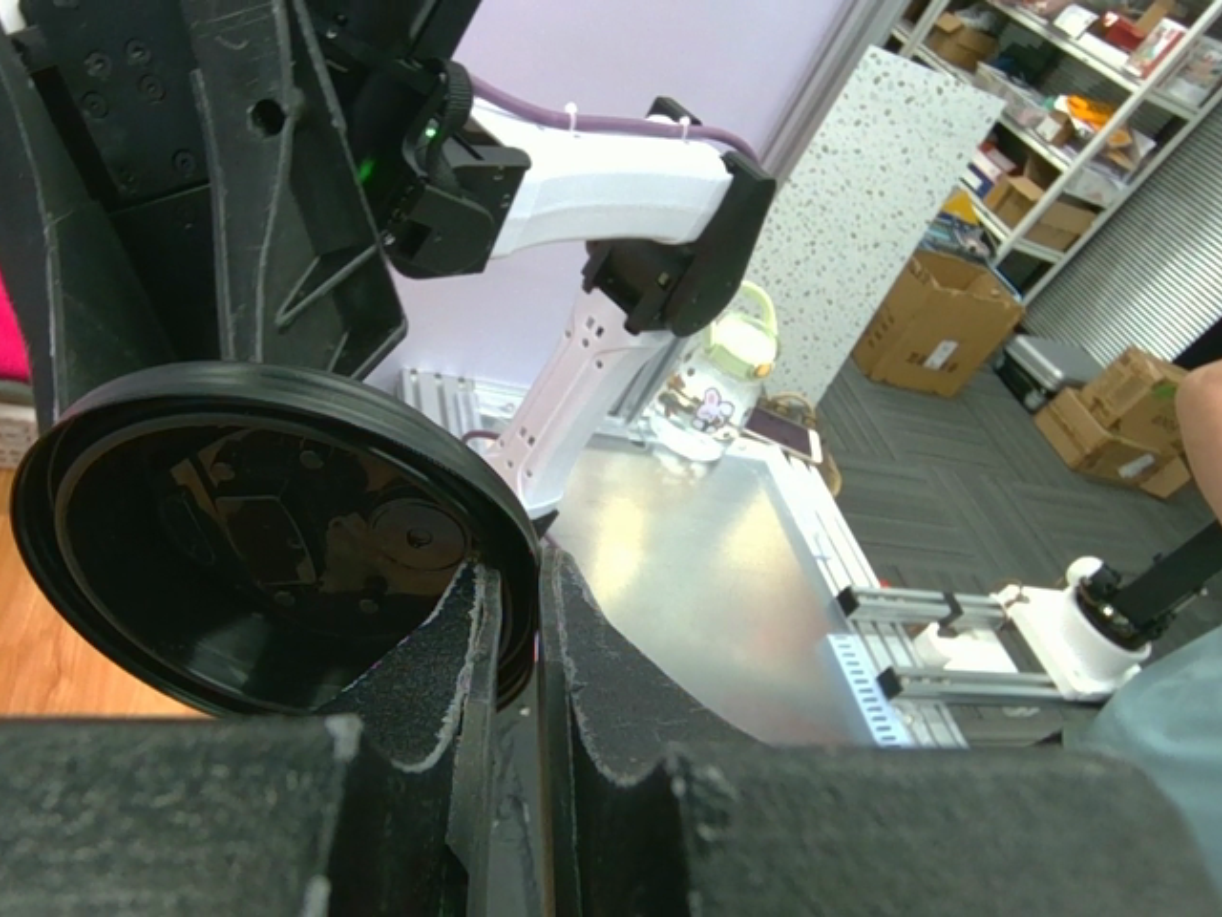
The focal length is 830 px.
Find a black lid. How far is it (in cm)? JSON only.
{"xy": [256, 514], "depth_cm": 15.9}
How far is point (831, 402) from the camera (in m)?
3.10
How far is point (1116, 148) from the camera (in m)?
3.83
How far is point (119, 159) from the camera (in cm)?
20.3
